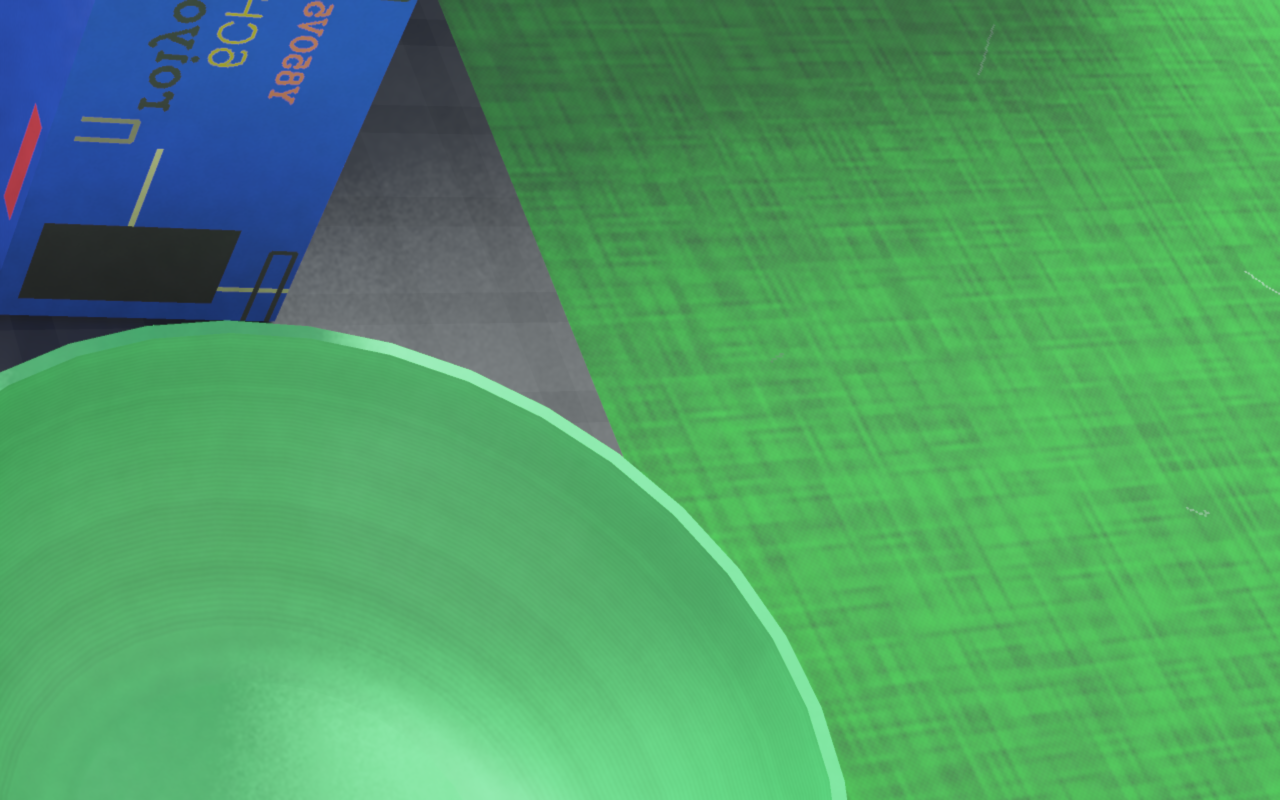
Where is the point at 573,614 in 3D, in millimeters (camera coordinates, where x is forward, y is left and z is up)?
(619, 13, -40)

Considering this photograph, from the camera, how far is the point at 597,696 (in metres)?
0.614

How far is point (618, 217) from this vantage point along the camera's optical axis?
2.396ft

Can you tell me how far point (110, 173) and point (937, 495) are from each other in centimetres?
19.9

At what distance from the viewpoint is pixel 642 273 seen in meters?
0.722

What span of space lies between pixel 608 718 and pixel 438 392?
0.226 feet

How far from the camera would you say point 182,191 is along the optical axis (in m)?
0.628

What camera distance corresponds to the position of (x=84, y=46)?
59.0cm

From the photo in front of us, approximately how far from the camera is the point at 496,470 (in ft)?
2.035

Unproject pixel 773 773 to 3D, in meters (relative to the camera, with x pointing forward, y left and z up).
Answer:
(0.595, -0.024, -0.068)

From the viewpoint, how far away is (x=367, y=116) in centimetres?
71.9

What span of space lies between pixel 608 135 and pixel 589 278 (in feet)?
0.155

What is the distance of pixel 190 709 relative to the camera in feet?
1.948

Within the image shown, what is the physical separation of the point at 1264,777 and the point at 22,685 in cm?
26.8

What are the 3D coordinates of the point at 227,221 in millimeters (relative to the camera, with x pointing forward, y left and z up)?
(639, 80, 35)

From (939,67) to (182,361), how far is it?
27.4cm

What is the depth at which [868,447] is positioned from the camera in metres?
0.713

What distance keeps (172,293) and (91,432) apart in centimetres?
6.6
